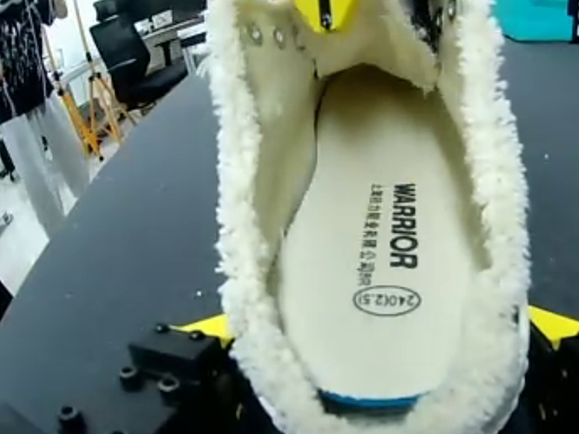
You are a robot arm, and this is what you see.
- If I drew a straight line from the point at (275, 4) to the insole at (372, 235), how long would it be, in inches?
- 3.7 in
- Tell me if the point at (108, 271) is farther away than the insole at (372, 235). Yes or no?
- Yes
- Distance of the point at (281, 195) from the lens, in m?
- 0.115 m
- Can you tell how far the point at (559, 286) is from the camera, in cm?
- 9.9 cm
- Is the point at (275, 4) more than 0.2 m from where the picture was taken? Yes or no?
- No
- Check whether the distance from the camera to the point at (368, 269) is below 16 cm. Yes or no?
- Yes
